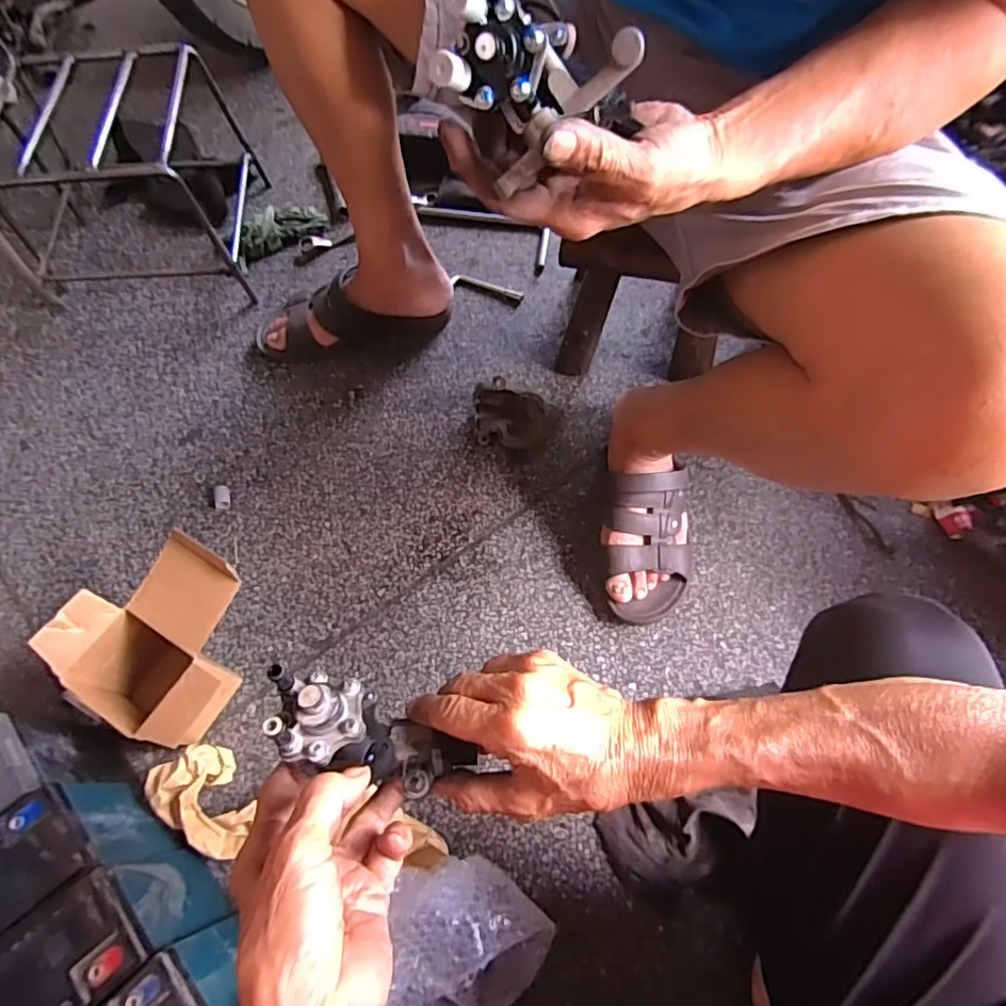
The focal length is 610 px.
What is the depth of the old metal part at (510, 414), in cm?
75.1
